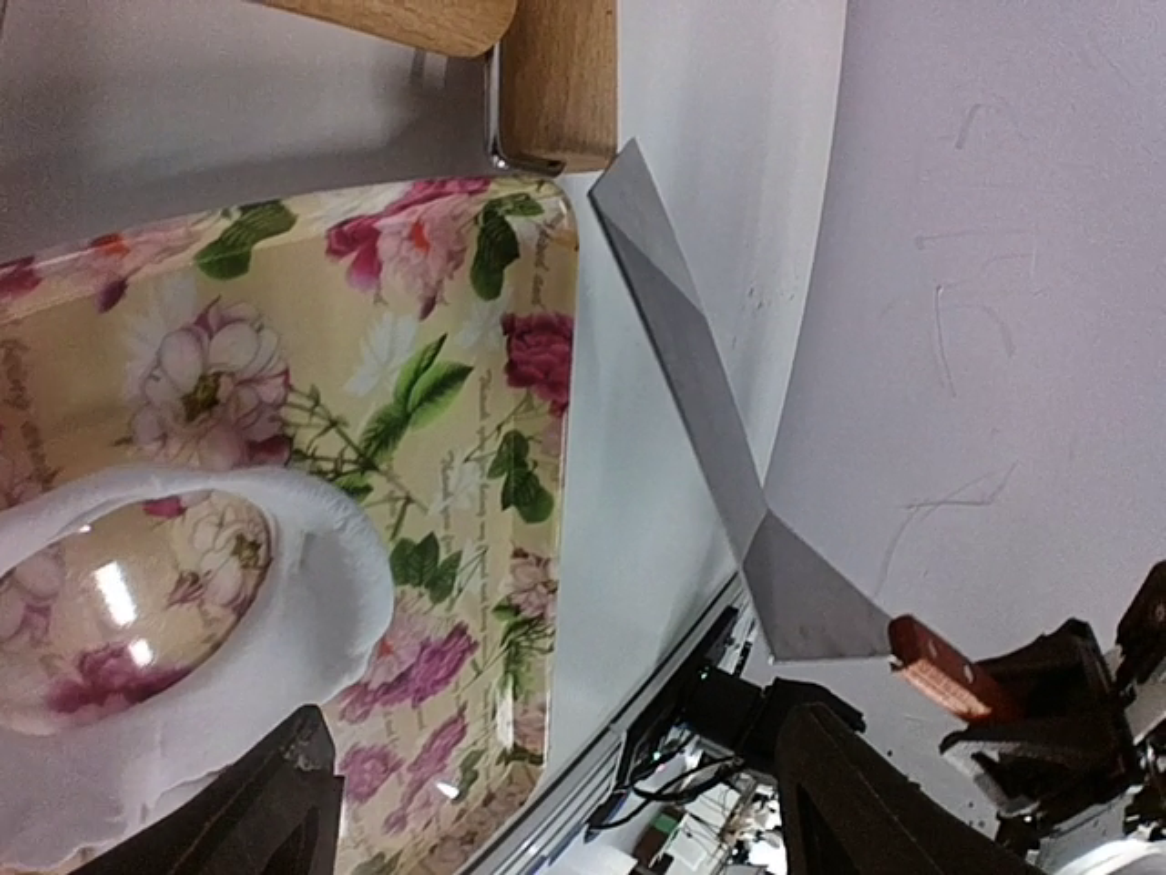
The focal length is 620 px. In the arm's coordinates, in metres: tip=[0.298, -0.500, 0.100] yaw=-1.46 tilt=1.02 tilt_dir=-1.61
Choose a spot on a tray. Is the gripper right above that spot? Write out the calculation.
Tray: at (370, 338)
Going straight down, the gripper lands at: (303, 578)
Error right in the image ≈ 0.041 m
Error up in the image ≈ 0.038 m
Image right, in the arm's axes = (cos(yaw), sin(yaw)) = (cos(-1.46), sin(-1.46)) = (0.111, -0.994)
Image up, in the arm's axes = (-sin(yaw), cos(yaw)) = (0.994, 0.111)
Move = error right × image right + error up × image up = 0.041 × (0.111, -0.994) + 0.038 × (0.994, 0.111) = (0.042, -0.037) m
Goal = tip + move = (0.298, -0.500) + (0.042, -0.037) = (0.340, -0.537) m
Distance to move = √(0.042² + (-0.037)²) = 0.056 m
Lined up (within 0.02 m)? 0.056 ≥ 0.02, so no
